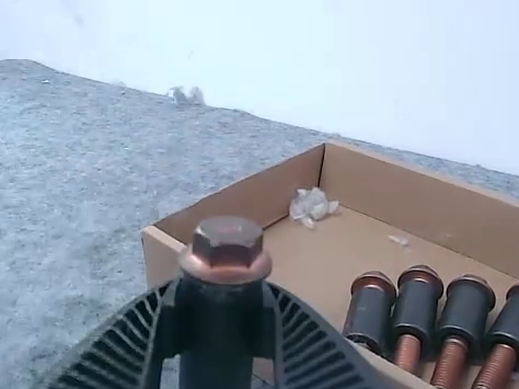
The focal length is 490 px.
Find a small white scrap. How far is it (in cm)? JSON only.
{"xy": [311, 205], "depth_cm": 31.7}
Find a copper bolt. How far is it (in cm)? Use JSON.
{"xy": [227, 249], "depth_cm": 11.1}
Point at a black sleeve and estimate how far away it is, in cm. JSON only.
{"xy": [216, 351], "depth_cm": 11.6}
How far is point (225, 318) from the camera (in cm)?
11.2
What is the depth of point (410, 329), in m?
0.21
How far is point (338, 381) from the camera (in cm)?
8.9
